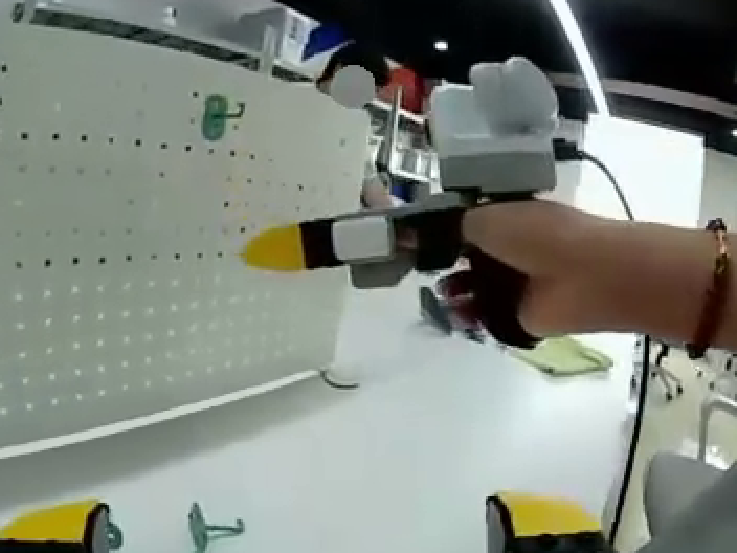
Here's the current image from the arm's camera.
How far does pixel (61, 302) lie from the point of view of this shot? Report lengths in centimeters. Just the number.
30.5
Which sits in front relative to the camera, the table near (323, 476) or the white pegboard near (9, 267)?
white pegboard
depth of the small green mounting plate near (218, 114)
Report lengths in centimeters. Just the number.
39.0
how far is it the small green mounting plate near (218, 114) to the table near (323, 476)
Report lengths in centimeters. Just the number.
36.1
The white pegboard near (9, 267) is how far from pixel (30, 526)? Report lengths in centimeters. Just the number.
28.7
Which is further off, pixel (507, 409) or pixel (264, 306)?
pixel (507, 409)
how far is pixel (384, 235) from pixel (42, 153) in real life
Report lengths in centimeters. Just the number.
26.9
